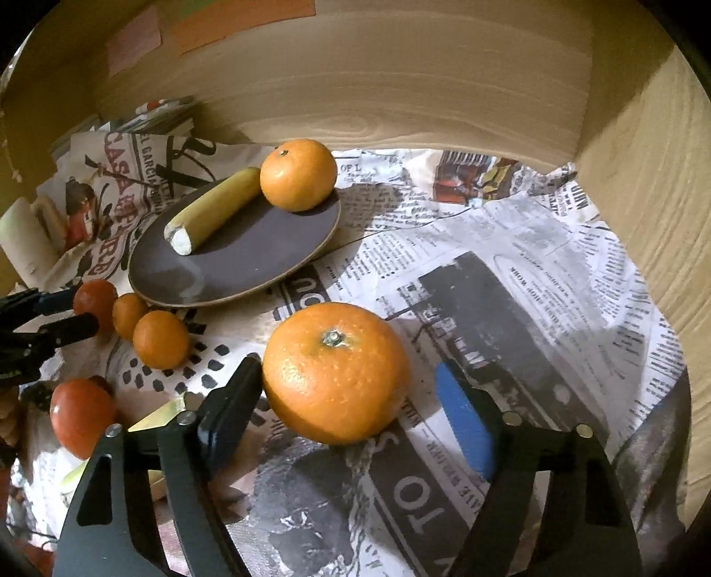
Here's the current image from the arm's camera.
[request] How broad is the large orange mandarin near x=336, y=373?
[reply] 0.06 meters
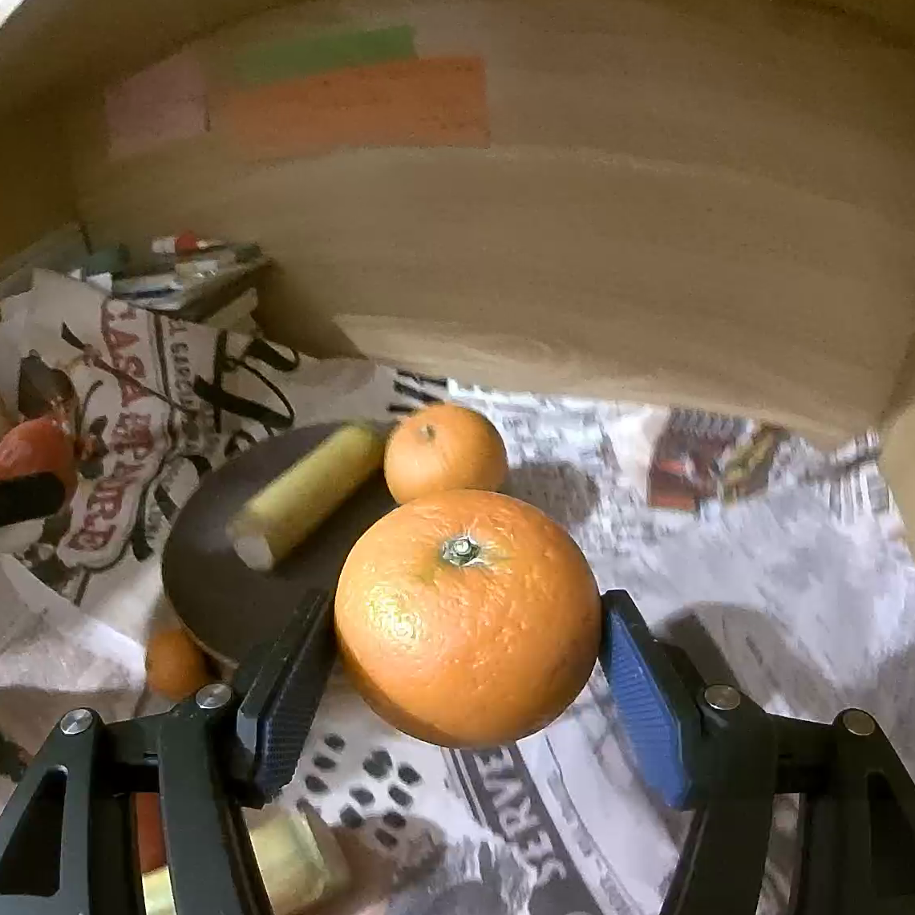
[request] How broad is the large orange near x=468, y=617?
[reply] 0.06 meters
